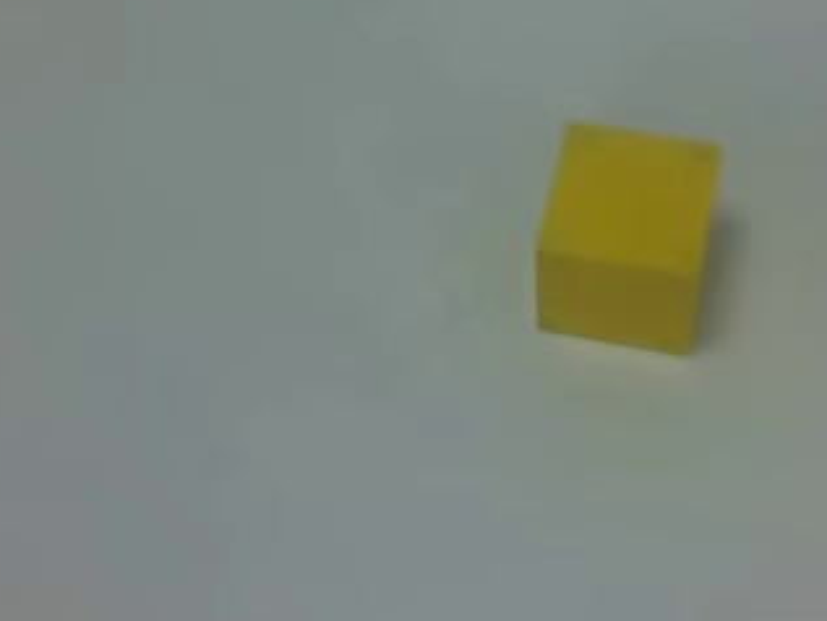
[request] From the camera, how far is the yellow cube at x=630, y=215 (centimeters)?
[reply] 39.2
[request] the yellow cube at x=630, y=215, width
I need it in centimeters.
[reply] 4.0
